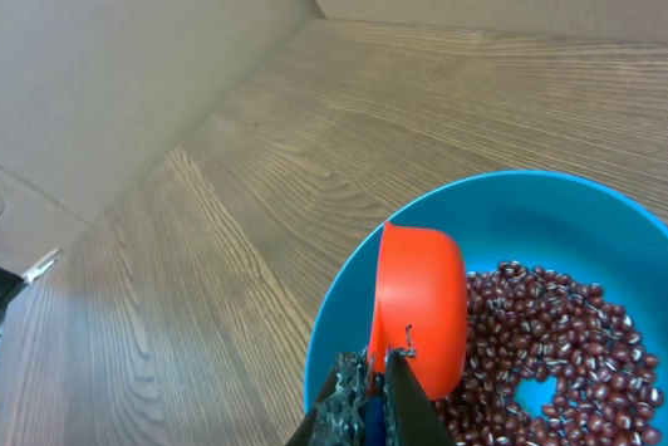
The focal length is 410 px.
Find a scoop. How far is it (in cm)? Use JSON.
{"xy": [420, 288], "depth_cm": 12.6}
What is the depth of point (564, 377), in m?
0.190
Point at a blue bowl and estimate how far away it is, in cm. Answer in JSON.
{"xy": [538, 217], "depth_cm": 21.1}
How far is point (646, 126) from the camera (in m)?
0.304
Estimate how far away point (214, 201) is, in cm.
57.9
